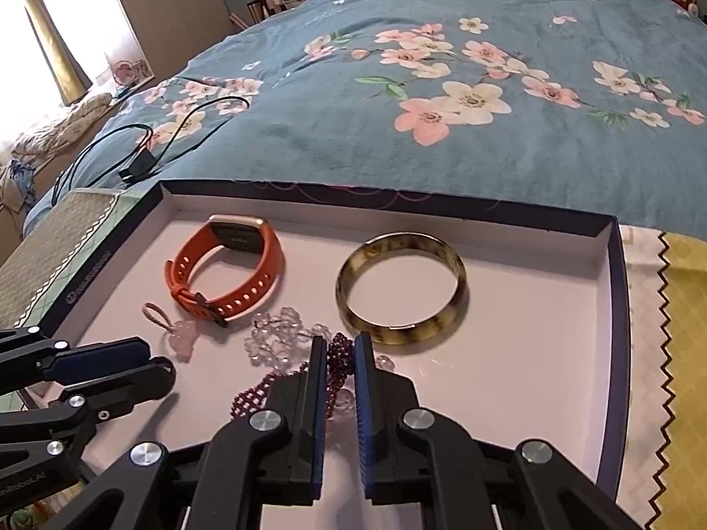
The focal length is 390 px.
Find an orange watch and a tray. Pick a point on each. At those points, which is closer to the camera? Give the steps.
Orange watch: at (242, 233), depth: about 21.1 cm
Tray: at (534, 360), depth: about 13.9 cm
Compare the depths: 13.9 < 21.1
Closer to the camera: tray
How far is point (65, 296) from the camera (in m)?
0.209
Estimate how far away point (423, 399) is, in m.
0.142
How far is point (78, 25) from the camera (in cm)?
172.0
